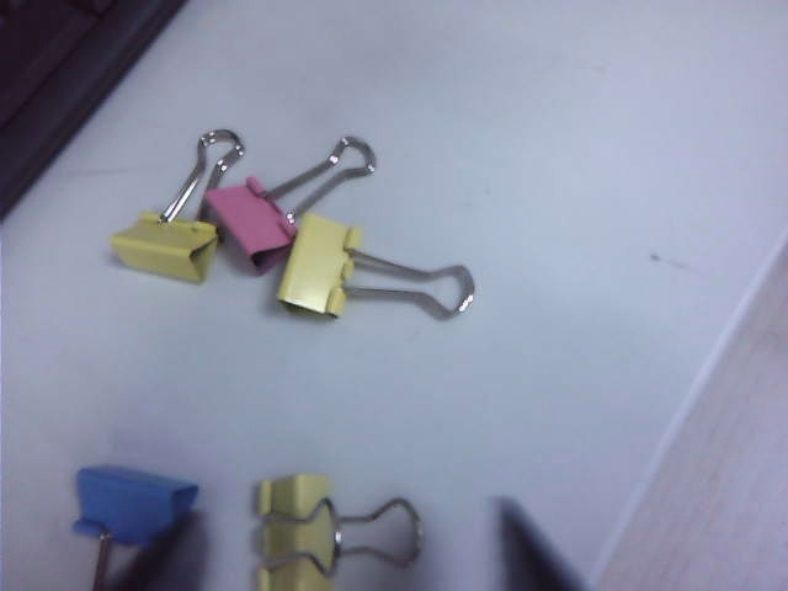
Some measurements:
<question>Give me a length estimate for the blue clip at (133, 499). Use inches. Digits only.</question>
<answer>0.9</answer>
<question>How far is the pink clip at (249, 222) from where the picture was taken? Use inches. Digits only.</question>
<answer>5.9</answer>
